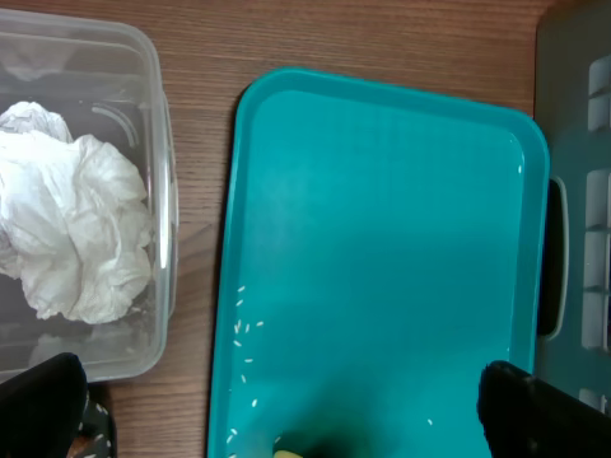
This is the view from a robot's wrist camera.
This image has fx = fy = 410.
The point at (18, 337) sits 282 mm from the camera.
From the viewpoint of this photo, the white napkin at (78, 229) is 268 mm away.
Taking depth into account, the point at (546, 174) and the white napkin at (78, 229) are 417 mm apart.
The estimated depth of the point at (546, 174) from the camera is 413 mm.
In terms of distance to the camera, between the point at (24, 138) and the point at (452, 146) the larger belongs to the point at (452, 146).
